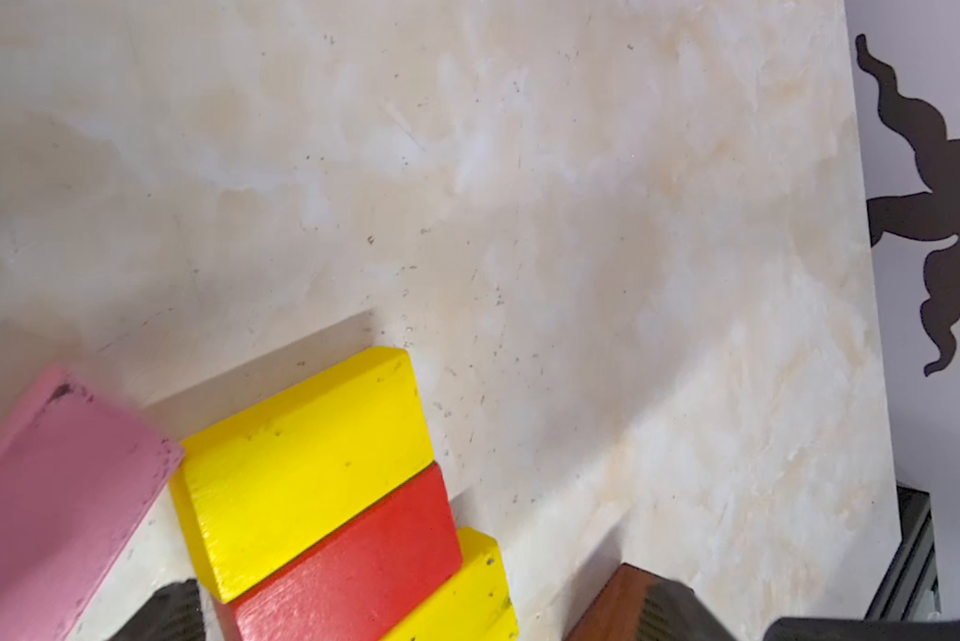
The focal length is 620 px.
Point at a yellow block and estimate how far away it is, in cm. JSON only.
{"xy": [286, 468], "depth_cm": 13.6}
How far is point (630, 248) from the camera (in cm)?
25.2
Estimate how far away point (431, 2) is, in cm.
18.4
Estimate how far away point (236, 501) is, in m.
0.13
